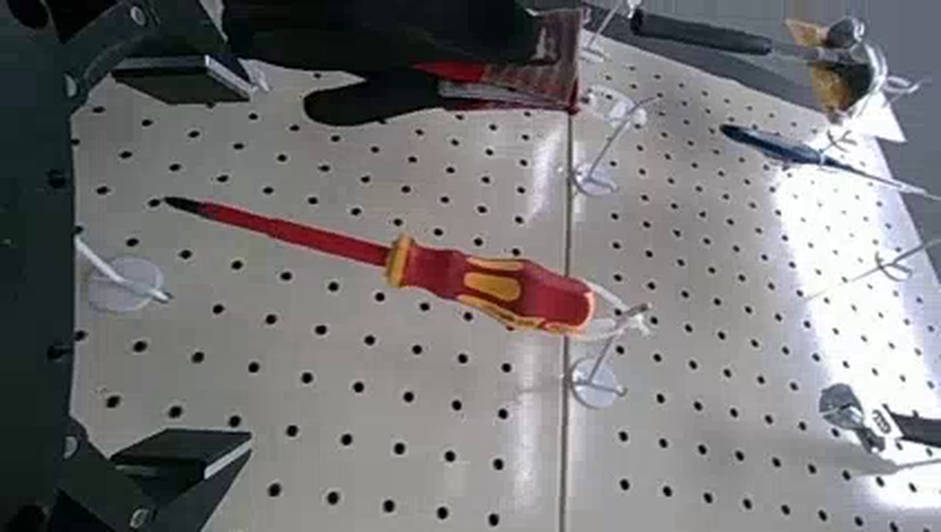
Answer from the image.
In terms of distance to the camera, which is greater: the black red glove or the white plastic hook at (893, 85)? The white plastic hook.
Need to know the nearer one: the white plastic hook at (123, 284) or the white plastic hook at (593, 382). The white plastic hook at (123, 284).
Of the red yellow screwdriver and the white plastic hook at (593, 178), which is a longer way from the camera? The white plastic hook.
